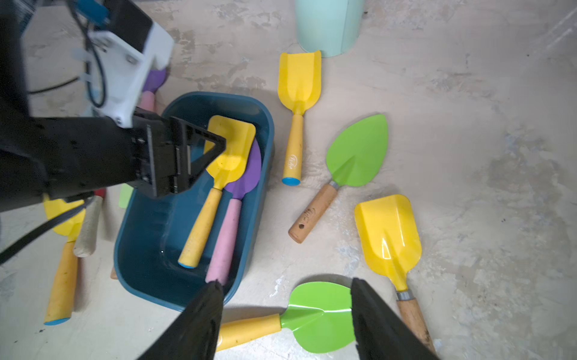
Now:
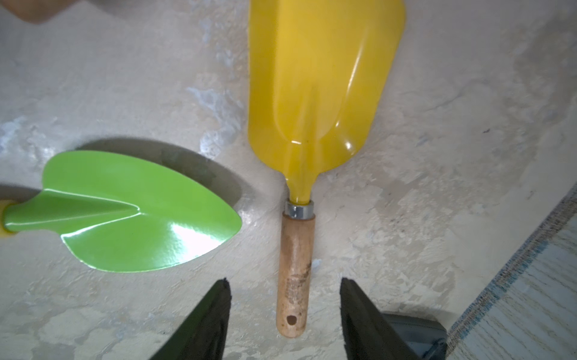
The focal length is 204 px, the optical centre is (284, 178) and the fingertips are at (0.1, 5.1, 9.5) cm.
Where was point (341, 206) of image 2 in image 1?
[432, 291]
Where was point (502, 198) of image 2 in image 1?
[571, 260]
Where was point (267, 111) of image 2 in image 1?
[369, 248]
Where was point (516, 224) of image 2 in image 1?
out of view
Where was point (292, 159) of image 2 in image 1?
[389, 267]
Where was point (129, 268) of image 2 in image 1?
[324, 350]
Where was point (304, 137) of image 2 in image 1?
[390, 255]
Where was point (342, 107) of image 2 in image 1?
[402, 236]
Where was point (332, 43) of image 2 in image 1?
[385, 215]
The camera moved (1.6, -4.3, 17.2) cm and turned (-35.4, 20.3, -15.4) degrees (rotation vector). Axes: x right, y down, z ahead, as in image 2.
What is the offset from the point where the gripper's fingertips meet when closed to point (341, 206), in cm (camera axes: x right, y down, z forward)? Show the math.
Same point in image 1: (432, 291)
Lens distortion: small, but non-square pixels can throw off triangulation
Depth ≈ 15.2 cm
Right of the camera = (x − centre x) × depth / focal length = (341 − 284) × 15.2 / 204 = 4.2 cm
Down from the camera = (y − centre y) × depth / focal length = (206 − 178) × 15.2 / 204 = 2.1 cm
Offset = (right, down, depth) − fingertips = (4.2, 2.1, 15.2) − (0.1, 5.1, 9.5) = (4.1, -3.0, 5.7) cm
Between the fingers? no
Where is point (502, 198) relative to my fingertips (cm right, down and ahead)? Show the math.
Same point in image 1: (571, 260)
Lens distortion: small
Corrected for the turn = (571, 260) rotated by (35.4, -20.3, 15.4) degrees = (403, 165)
Disparity in x = 403 − 502 = -99 px
Pixels from centre = 403 − 284 = 119 px
Depth = (focal length × move right − pixels from centre × move ahead) / disparity = (204 × 1.6 − 119 × 17.2) / (-99) = (326.4 − 2046.8) / (-99) = -1720.4 / (-99) = 17.4 cm
Right of the camera = (x − centre x) × depth / focal length = (502 − 284) × 17.4 / 204 = 18.6 cm
Down from the camera = (y − centre y) × depth / focal length = (198 − 178) × 17.4 / 204 = 1.7 cm
Offset = (right, down, depth) − fingertips = (18.6, 1.7, 17.4) − (0.1, 5.1, 9.5) = (18.5, -3.4, 7.9) cm
Between the fingers? no
